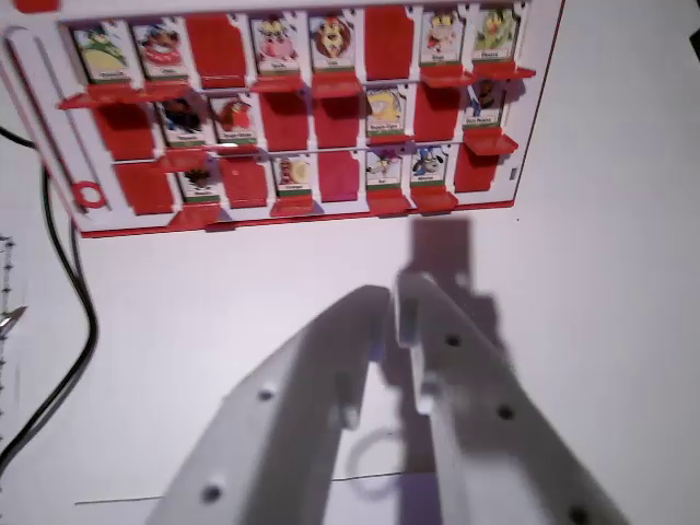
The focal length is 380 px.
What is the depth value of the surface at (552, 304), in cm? 27.5 cm
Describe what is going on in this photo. A gripper points over a white surface towards a red and white game board with cartoon character cards in it. Some of the slots show a card, while others show only red. A black cable and the edge of a spiral-bound notebook are on the left.
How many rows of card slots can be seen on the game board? Three rows of card slots can be seen.
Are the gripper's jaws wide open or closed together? Closed together
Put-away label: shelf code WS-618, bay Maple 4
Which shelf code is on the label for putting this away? WS-618
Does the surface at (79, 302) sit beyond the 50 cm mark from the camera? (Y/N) N
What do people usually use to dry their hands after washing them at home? A towel
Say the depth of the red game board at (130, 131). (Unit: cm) 22.7 cm
